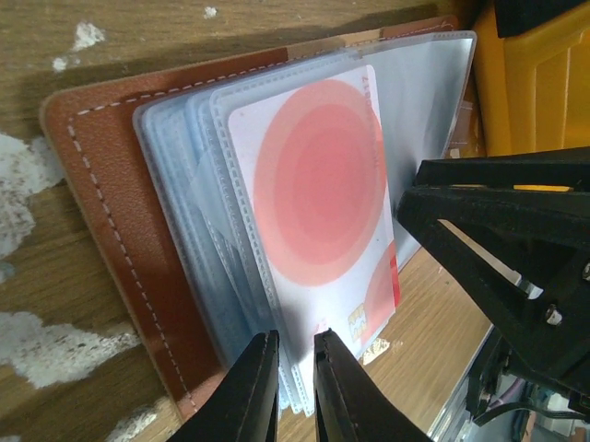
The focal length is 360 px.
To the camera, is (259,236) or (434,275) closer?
(259,236)

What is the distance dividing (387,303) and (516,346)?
48 mm

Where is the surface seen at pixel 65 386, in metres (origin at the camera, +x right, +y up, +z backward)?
(-0.046, -0.032, -0.072)

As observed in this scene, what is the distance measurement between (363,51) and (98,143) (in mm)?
85

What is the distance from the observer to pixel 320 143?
9.0cm

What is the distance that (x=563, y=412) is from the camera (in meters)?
0.35

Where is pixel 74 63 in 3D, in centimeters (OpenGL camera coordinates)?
(-3.8, 2.8, -6.2)

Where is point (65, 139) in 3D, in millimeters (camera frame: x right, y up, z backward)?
(-39, 15, -61)

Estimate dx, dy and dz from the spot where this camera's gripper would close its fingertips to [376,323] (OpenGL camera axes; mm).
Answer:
(29, -1, -33)

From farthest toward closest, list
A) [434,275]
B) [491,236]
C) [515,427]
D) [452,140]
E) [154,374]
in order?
[515,427] → [434,275] → [452,140] → [491,236] → [154,374]

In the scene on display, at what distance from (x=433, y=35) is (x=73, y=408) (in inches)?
6.35

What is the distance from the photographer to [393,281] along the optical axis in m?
0.13

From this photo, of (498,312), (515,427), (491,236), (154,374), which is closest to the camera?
(154,374)

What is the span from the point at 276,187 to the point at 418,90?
0.09 meters

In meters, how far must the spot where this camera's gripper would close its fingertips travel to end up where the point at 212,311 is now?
0.03

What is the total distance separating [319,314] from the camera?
0.333ft

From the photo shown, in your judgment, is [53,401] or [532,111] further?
[532,111]

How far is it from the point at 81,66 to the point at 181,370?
69 mm

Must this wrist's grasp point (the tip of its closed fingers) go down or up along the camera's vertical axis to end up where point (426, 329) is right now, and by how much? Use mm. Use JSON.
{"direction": "down", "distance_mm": 31}

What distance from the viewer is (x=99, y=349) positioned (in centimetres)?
7.5

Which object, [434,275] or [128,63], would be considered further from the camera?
[434,275]

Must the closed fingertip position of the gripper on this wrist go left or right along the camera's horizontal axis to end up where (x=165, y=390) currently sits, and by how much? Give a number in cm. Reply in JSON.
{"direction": "left", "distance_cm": 3.3}

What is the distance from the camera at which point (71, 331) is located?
7.0cm

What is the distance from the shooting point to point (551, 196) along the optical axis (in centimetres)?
11.3

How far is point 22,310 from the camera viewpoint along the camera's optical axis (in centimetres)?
6.4

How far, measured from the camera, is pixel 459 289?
0.860 feet

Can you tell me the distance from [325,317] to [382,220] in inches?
1.46
